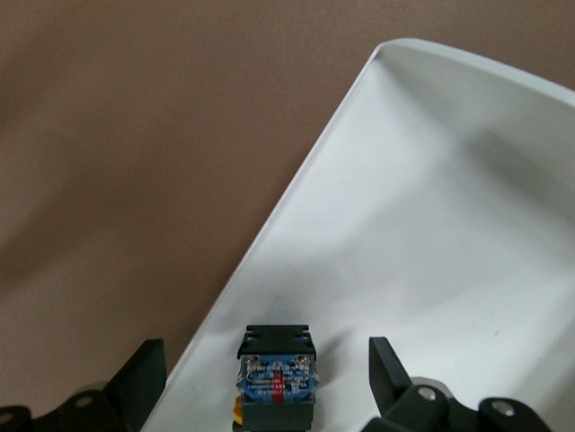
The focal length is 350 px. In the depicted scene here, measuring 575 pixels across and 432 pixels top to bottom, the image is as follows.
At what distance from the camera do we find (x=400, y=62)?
15.1 centimetres

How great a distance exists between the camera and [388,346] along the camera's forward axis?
0.136 metres

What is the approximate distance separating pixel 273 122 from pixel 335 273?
0.116m

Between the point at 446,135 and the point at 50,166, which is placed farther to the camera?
the point at 50,166

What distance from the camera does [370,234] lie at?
17.8 centimetres

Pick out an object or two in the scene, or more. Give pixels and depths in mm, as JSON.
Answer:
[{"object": "button", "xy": [276, 379], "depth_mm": 159}]

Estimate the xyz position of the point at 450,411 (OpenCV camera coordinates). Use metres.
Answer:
(0.046, 0.056, 0.099)

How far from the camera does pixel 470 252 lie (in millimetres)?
178

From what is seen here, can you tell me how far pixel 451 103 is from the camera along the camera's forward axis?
0.508 feet

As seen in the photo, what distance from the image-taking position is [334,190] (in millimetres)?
174

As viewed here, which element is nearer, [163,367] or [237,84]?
[163,367]

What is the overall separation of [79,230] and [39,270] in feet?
0.141

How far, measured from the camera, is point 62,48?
8.93 inches

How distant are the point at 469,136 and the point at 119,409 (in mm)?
180

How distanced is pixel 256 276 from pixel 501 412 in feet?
0.387

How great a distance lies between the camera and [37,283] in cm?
25.1

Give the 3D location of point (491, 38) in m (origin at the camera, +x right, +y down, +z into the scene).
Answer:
(0.136, -0.121, 0.232)

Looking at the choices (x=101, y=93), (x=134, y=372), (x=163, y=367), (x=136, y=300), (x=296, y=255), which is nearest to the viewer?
(x=134, y=372)
